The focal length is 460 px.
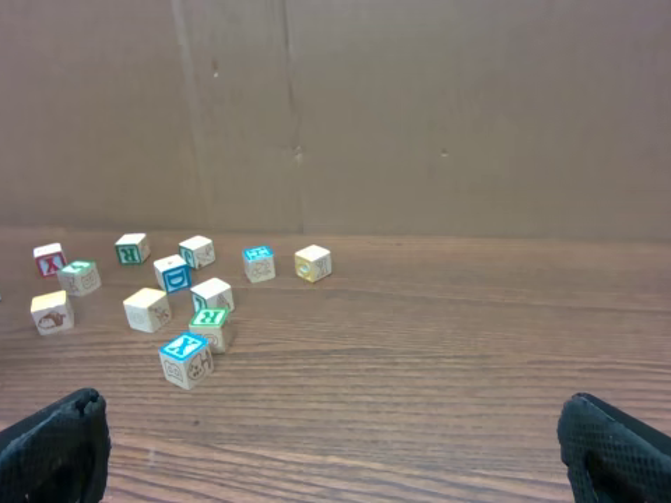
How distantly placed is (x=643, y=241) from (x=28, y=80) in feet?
2.848

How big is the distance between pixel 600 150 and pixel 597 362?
0.290 m

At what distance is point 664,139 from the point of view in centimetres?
52.3

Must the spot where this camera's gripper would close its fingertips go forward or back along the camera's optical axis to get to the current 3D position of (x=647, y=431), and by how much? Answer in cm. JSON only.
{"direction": "back", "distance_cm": 2.2}

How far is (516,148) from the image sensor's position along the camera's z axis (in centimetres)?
55.7

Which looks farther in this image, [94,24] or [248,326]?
[94,24]

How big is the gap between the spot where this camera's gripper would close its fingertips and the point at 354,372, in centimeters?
29.6

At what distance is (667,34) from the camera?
0.479 meters

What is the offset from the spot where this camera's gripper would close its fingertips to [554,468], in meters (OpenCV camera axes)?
(0.140, 0.106, 0.194)

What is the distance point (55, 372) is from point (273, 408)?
8.14 inches

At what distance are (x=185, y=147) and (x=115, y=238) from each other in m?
0.177

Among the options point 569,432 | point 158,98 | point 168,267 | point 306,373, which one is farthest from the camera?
point 158,98

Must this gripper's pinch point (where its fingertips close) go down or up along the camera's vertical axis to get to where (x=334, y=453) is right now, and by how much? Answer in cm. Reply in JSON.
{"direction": "down", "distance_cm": 10.4}

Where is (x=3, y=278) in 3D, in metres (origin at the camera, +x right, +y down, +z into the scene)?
(-0.415, 0.034, 0.571)

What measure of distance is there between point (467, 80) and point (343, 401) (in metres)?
0.398

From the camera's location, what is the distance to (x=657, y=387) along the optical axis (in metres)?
0.350

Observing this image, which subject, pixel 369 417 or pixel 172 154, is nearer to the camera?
pixel 369 417

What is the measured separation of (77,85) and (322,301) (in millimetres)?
467

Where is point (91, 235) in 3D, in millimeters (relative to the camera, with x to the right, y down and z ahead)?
(-368, -24, 688)

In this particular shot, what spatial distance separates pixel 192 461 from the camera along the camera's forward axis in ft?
1.017

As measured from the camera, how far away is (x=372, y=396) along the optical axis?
0.356 m

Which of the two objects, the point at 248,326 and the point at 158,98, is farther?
the point at 158,98

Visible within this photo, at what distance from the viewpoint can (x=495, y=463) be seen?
0.296m

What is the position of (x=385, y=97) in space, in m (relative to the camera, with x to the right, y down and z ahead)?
(0.061, -0.191, 0.558)

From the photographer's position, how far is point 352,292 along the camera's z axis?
1.640 feet

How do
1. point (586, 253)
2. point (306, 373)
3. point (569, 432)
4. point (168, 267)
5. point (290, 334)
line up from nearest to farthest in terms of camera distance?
point (569, 432)
point (306, 373)
point (290, 334)
point (168, 267)
point (586, 253)

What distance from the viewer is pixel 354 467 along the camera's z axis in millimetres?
299
